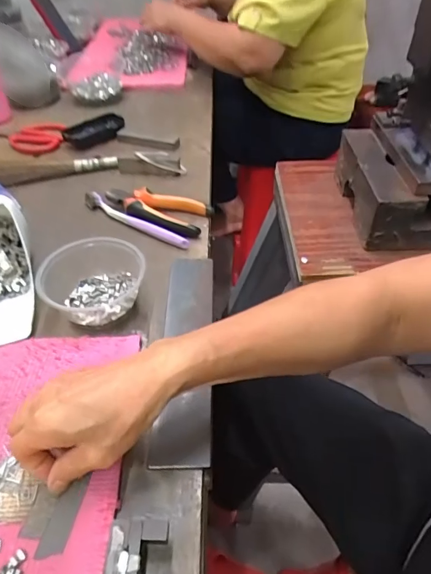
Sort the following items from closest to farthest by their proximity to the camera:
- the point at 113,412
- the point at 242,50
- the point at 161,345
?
the point at 113,412 → the point at 161,345 → the point at 242,50

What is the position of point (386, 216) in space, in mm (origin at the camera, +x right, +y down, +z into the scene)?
(217, -90, 531)

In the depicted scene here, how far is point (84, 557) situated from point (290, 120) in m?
1.093

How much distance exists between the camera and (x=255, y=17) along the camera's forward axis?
92.6 cm

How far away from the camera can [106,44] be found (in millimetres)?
1150

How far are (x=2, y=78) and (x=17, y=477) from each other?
30.51 inches

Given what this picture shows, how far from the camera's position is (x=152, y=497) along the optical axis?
1.055 ft

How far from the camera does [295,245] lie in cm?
58.2

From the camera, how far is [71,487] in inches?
12.32

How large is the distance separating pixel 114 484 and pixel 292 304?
7.65 inches

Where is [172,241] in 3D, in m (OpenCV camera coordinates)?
(-0.054, -0.058, 0.525)

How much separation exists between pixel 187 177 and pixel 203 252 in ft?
0.659

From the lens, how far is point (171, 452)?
1.137 feet

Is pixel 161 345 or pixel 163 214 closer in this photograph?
pixel 161 345

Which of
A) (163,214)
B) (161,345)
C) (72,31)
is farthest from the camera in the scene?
(72,31)

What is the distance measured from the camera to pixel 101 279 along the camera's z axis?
0.469m

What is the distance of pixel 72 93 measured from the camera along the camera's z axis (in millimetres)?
835

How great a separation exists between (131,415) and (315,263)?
359mm

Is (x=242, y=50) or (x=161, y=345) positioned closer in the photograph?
(x=161, y=345)

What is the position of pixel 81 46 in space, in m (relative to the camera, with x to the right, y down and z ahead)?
(-0.350, -0.628, 1.092)

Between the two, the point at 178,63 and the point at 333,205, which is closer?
the point at 333,205

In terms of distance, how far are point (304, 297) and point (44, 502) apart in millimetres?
250

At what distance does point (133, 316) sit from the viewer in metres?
0.449
